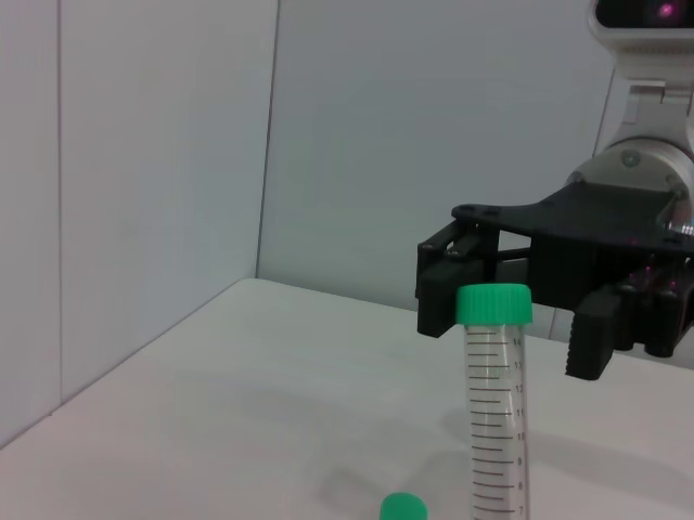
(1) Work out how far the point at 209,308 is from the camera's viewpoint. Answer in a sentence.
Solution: The z-distance from the camera to the point at 209,308 is 0.77 m.
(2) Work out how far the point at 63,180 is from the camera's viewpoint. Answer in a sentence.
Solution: The z-distance from the camera to the point at 63,180 is 0.48 m.
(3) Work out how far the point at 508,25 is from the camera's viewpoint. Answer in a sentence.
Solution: The z-distance from the camera to the point at 508,25 is 0.74 m.
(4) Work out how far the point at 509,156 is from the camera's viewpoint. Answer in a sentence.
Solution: The z-distance from the camera to the point at 509,156 is 0.77 m.
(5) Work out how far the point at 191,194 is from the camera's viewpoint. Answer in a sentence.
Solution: The z-distance from the camera to the point at 191,194 is 0.67 m.
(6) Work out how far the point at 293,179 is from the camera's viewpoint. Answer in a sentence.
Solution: The z-distance from the camera to the point at 293,179 is 0.85 m.
